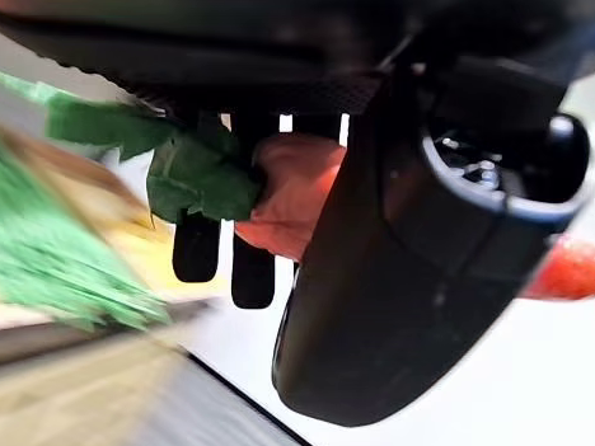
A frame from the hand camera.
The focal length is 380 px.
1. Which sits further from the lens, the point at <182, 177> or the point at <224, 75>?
The point at <182, 177>.
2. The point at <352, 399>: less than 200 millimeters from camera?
Yes.
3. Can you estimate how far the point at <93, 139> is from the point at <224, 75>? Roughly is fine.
51 millimeters.
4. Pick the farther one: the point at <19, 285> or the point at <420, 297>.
The point at <19, 285>.
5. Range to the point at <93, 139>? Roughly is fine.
94 millimeters.
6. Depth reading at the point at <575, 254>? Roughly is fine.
125 millimeters.
